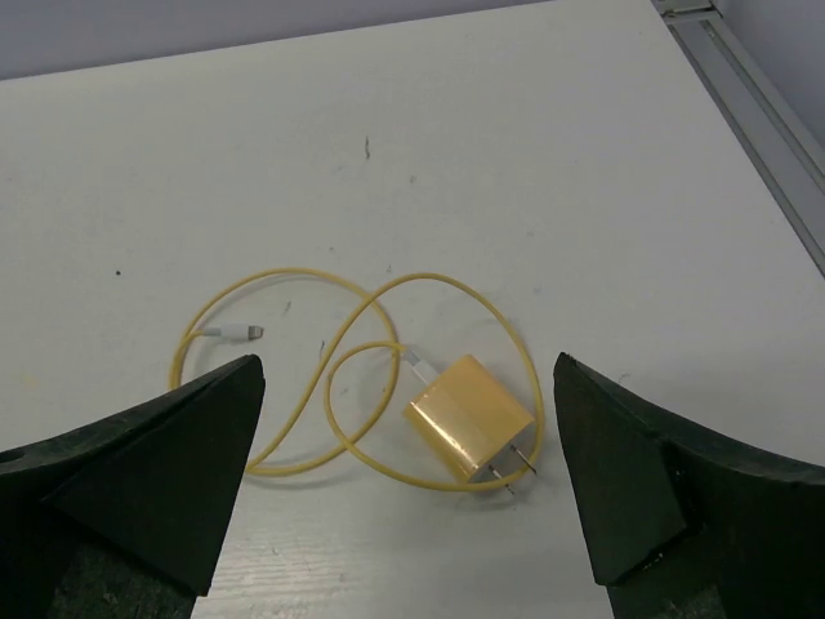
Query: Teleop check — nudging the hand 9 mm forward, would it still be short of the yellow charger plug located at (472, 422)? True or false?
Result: True.
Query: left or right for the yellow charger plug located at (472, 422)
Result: Right.
